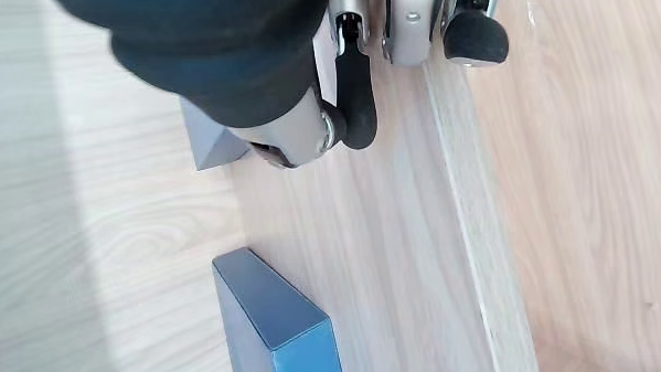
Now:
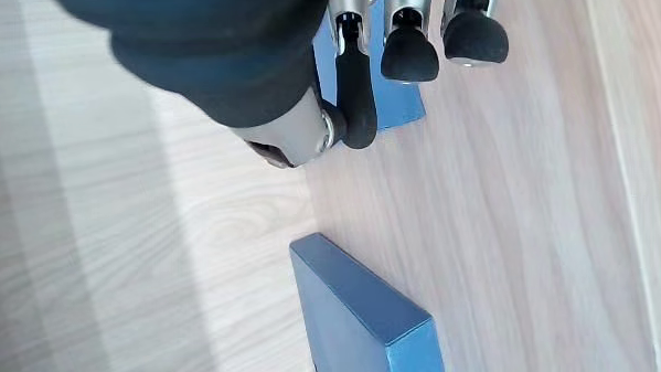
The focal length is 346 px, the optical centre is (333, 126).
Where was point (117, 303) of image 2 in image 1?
[6, 325]
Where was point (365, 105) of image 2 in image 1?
on the gripper
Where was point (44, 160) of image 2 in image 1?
out of view
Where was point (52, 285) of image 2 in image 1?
out of view
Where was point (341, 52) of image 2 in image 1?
on the gripper
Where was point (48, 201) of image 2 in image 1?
out of view
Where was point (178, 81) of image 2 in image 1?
on the gripper
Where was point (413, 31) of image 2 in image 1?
on the gripper
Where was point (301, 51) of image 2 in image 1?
on the gripper
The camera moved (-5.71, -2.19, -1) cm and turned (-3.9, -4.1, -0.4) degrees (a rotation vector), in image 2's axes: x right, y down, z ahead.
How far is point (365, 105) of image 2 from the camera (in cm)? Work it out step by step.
In image 1: it moves with the camera, so can't triangulate
Depth ≈ 13.1 cm
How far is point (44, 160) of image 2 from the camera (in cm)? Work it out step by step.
In image 1: out of view, so can't triangulate
Depth ≈ 34.5 cm
